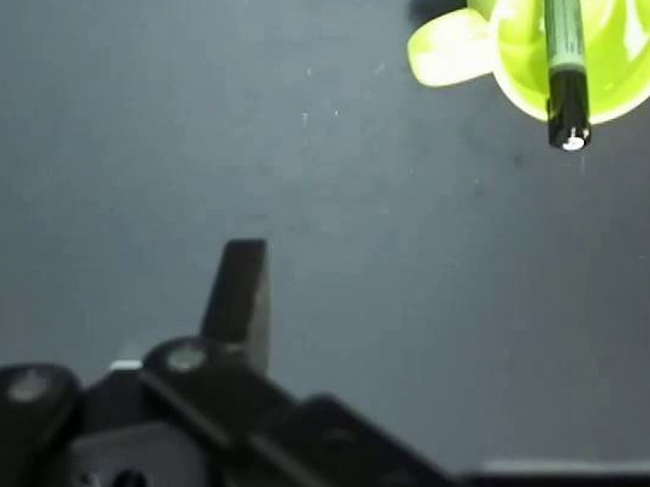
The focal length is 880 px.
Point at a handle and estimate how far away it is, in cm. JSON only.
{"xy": [450, 49], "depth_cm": 41.7}
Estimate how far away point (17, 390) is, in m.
0.105
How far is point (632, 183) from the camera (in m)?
0.530
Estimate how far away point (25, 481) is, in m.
0.091
